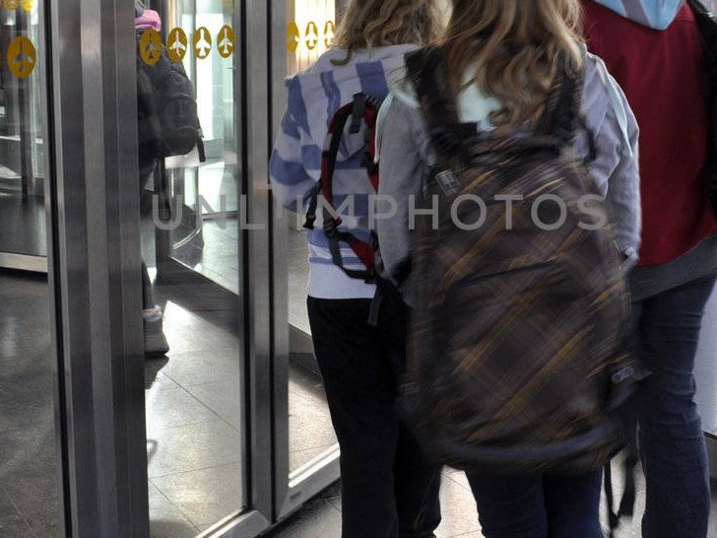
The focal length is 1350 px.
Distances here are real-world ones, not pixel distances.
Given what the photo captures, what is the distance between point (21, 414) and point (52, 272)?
331 millimetres

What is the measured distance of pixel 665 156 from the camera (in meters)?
3.43

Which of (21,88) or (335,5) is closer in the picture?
(21,88)

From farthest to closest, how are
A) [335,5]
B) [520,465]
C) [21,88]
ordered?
1. [335,5]
2. [21,88]
3. [520,465]

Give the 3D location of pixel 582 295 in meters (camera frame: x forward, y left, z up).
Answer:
(2.34, -0.39, -0.04)

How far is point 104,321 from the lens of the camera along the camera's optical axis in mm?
3169

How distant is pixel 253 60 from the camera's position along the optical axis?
3.71 m

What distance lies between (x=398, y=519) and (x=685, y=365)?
0.86 m

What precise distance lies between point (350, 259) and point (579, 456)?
2.81 feet

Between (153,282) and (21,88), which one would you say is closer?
(21,88)

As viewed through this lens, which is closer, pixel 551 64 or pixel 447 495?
pixel 551 64

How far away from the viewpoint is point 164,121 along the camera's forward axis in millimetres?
3409

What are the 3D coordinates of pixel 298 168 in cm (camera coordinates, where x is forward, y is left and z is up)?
(309, 14, 23)

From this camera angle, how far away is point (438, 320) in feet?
7.78

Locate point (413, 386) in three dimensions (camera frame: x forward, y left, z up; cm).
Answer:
(242, -10, -21)

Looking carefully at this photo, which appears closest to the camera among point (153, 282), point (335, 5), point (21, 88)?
point (21, 88)

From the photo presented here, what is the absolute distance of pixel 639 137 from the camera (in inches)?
133

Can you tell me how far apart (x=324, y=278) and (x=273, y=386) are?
36.3 inches

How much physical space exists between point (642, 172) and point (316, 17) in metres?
1.23

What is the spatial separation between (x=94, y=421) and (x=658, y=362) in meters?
1.45

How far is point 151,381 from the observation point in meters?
3.45

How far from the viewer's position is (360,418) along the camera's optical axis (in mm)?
3266

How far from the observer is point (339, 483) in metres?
4.58
